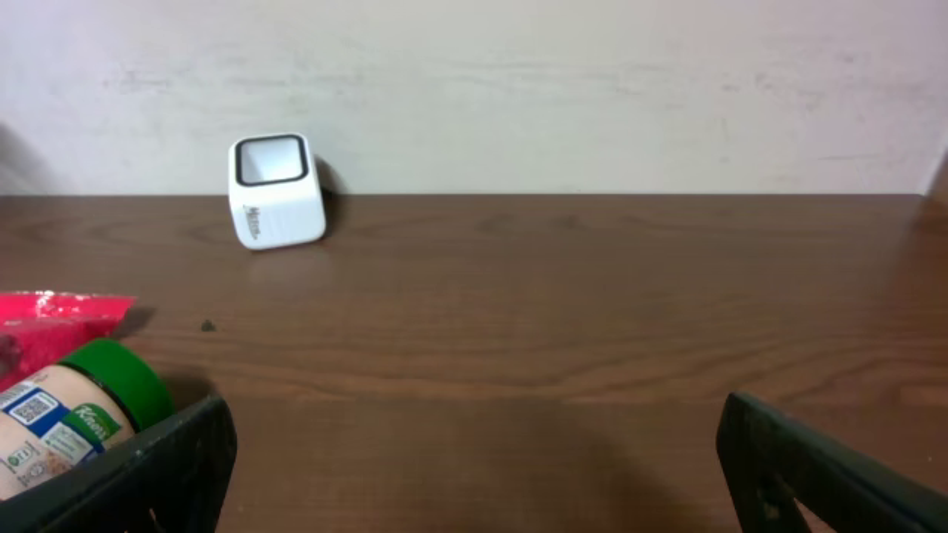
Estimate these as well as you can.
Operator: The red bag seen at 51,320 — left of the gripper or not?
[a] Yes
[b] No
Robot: a
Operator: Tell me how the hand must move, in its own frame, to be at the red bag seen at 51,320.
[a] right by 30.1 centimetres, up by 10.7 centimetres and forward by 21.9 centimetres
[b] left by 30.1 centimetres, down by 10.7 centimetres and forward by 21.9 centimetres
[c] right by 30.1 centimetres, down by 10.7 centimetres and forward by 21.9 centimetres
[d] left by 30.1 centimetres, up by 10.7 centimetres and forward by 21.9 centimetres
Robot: b
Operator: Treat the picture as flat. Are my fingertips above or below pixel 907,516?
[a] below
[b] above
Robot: b
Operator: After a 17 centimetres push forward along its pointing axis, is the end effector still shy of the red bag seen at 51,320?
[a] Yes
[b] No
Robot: a
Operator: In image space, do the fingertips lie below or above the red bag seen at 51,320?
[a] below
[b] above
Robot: a
